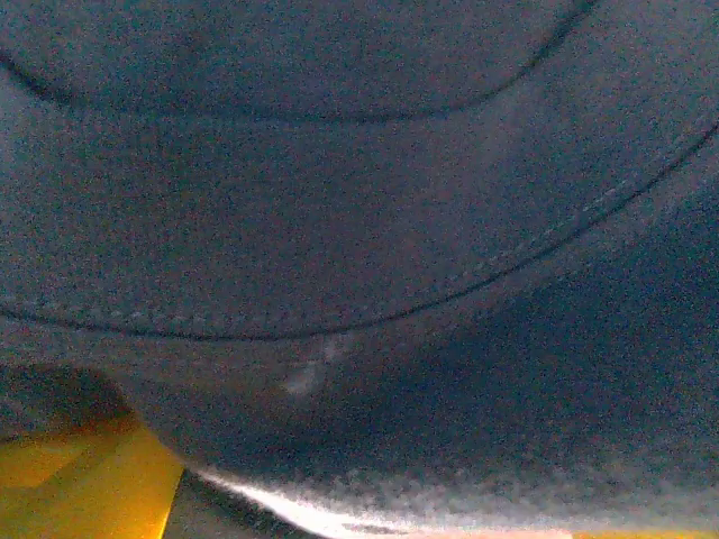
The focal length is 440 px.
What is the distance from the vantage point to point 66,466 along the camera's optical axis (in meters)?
0.07

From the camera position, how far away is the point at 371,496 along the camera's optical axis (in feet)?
0.23

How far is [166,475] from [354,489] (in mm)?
40

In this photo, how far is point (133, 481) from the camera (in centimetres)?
7.5

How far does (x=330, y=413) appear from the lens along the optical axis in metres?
0.08

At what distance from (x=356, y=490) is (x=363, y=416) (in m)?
0.01

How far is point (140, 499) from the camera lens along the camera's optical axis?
0.256ft

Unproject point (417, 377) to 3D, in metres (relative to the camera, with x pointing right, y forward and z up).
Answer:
(0.010, 0.077, -0.019)

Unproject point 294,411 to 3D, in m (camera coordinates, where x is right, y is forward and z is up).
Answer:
(-0.011, 0.075, -0.025)

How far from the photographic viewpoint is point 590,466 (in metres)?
0.06

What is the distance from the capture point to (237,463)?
7.8 centimetres

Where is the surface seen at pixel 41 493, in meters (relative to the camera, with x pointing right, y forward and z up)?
(-0.044, 0.060, -0.031)

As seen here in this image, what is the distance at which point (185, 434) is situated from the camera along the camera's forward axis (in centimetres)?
7.7

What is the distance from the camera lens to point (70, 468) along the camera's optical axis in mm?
67
